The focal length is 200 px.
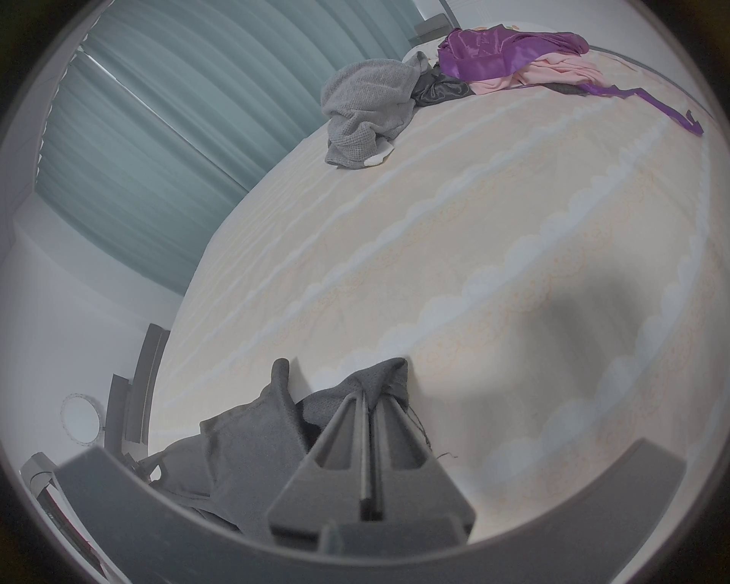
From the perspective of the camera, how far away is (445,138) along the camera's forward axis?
0.172 metres

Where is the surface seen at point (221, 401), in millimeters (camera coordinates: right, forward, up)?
(-167, 179, -126)

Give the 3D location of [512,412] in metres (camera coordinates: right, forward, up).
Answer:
(0.061, 0.062, -0.050)

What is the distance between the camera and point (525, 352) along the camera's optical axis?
0.228 feet

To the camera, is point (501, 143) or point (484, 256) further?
point (501, 143)

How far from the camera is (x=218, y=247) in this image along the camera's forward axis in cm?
65.8

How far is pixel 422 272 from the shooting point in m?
0.117

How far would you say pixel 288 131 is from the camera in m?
1.018

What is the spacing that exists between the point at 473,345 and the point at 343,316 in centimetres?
8.4

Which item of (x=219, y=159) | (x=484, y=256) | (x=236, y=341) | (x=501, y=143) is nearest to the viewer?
(x=484, y=256)

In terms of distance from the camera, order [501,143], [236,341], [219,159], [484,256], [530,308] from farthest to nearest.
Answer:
[219,159] → [236,341] → [501,143] → [484,256] → [530,308]

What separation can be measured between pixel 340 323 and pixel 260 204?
1.840ft

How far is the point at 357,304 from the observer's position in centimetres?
13.3

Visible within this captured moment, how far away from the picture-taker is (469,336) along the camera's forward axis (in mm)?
87

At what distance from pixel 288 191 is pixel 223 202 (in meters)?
1.361

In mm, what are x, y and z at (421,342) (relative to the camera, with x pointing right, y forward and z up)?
(30, 99, -26)

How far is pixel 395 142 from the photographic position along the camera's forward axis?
9.01 inches

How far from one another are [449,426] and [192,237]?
2.140 meters

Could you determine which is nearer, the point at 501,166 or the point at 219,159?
the point at 501,166

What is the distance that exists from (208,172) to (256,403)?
1679 mm

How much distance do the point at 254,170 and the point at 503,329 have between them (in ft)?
5.336

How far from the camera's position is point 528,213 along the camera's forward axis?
92 mm
